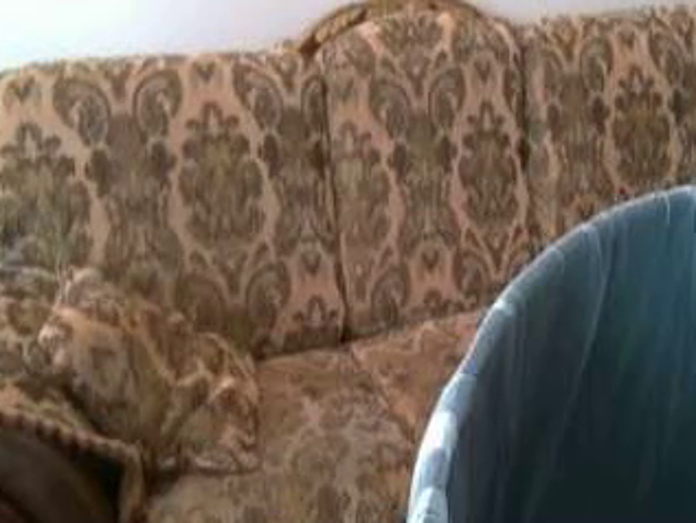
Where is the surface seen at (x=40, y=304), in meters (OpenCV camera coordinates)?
(-0.553, 0.059, 1.311)

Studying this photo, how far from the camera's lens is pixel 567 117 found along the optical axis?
185.8cm

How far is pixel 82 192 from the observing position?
5.032ft

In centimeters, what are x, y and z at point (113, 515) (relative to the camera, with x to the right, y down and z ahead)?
(-36.6, 29.6, 110.7)

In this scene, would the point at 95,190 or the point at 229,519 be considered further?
the point at 95,190

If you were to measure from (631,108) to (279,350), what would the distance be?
1.043 metres

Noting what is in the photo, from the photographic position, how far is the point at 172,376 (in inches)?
50.27

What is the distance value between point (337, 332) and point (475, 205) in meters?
0.427

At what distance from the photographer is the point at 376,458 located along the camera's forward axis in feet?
4.041

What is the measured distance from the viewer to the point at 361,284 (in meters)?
1.728

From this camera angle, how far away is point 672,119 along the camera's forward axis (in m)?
1.926

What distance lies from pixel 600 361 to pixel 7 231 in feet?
4.846

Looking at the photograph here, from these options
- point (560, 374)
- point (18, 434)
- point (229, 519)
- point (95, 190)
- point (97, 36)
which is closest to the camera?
point (560, 374)

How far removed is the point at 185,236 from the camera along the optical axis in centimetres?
159.1

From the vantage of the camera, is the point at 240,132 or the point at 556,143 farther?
the point at 556,143

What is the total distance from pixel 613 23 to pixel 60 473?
159.4cm

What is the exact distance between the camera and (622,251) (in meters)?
0.264

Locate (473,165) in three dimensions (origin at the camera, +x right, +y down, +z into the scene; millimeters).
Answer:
(313, -178, 1799)

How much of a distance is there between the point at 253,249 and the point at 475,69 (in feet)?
2.131

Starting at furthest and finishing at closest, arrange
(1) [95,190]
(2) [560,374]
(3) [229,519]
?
(1) [95,190] > (3) [229,519] > (2) [560,374]

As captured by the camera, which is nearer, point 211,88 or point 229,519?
point 229,519

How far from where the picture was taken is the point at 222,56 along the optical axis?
1.659m

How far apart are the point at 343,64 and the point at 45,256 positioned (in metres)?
0.741
